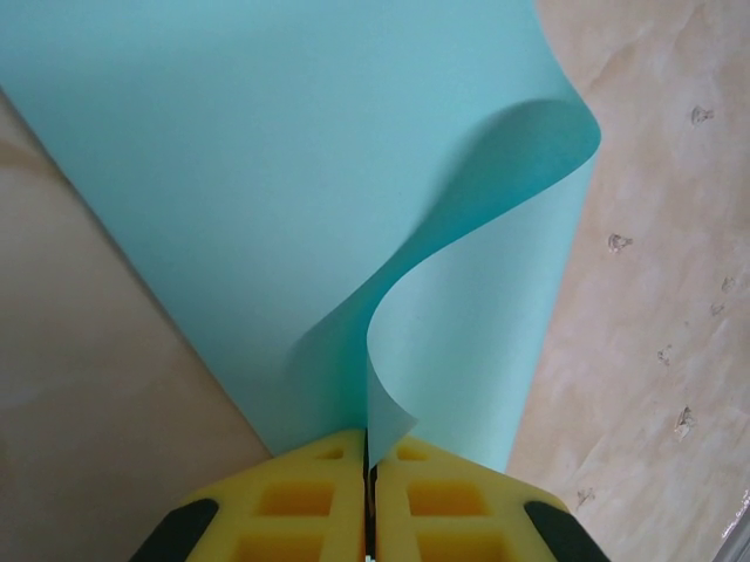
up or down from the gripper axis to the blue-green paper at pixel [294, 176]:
Up.
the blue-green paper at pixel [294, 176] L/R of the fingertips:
Left.
